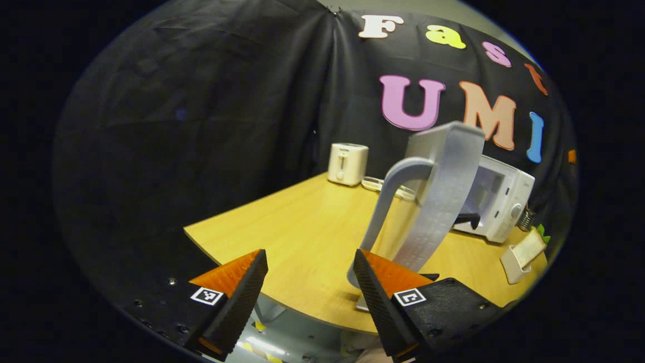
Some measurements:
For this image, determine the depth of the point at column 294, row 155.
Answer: 0.738 m
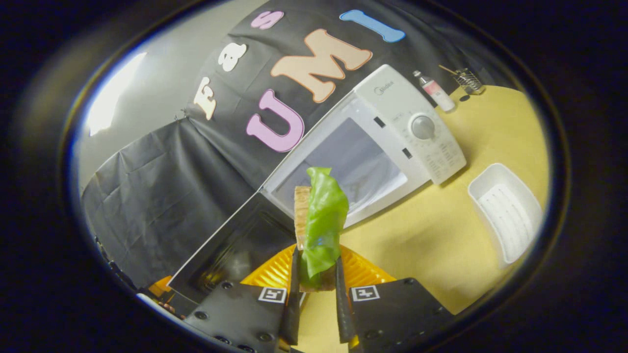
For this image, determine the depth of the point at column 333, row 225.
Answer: 0.116 m
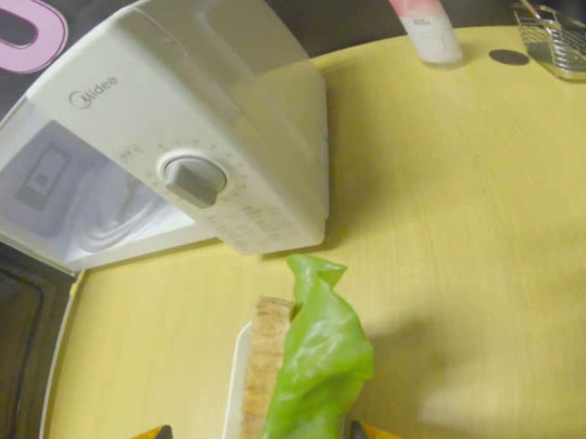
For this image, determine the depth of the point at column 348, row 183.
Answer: 0.331 m
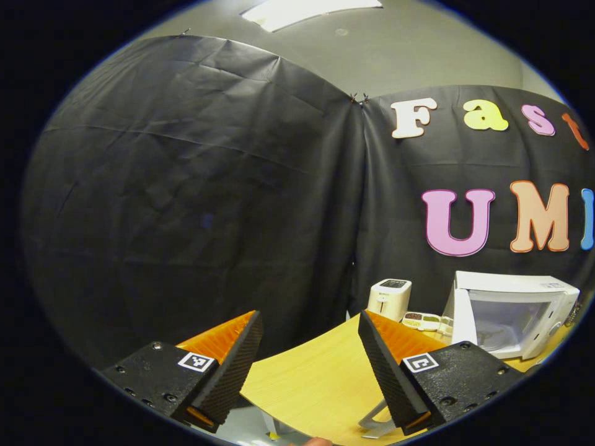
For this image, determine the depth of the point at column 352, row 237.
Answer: 0.802 m
